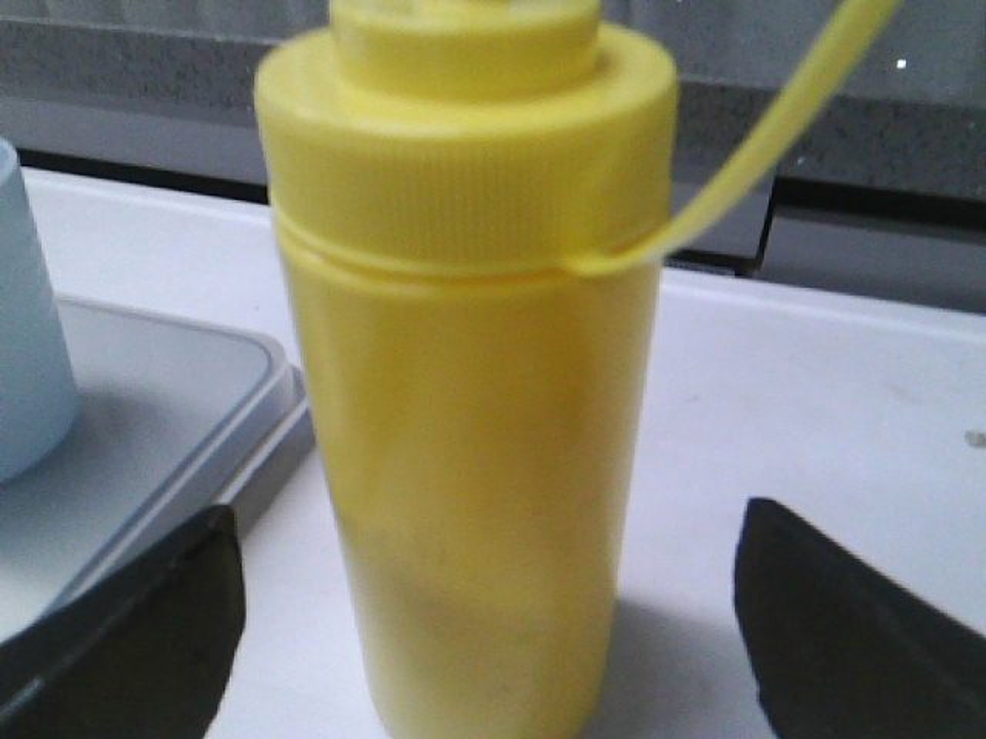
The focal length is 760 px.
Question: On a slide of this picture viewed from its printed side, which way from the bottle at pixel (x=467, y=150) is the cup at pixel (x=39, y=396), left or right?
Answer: Left.

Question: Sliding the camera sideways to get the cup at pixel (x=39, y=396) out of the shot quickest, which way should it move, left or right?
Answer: Right.

